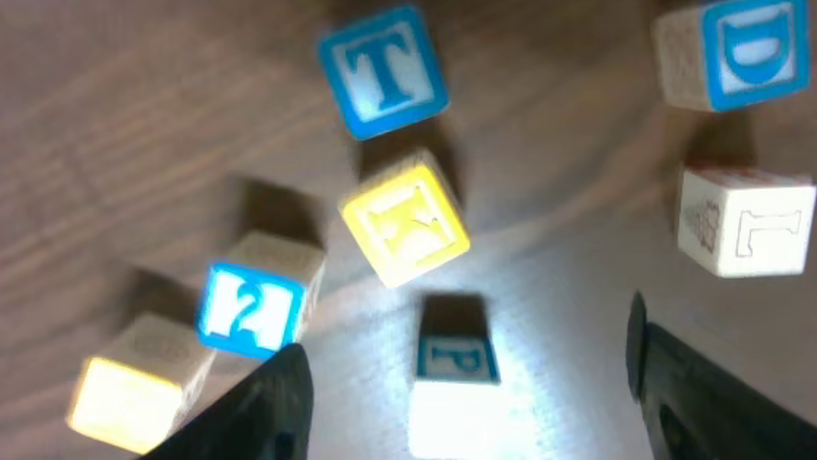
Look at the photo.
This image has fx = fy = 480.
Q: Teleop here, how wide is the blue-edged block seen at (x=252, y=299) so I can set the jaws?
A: 3.1 cm
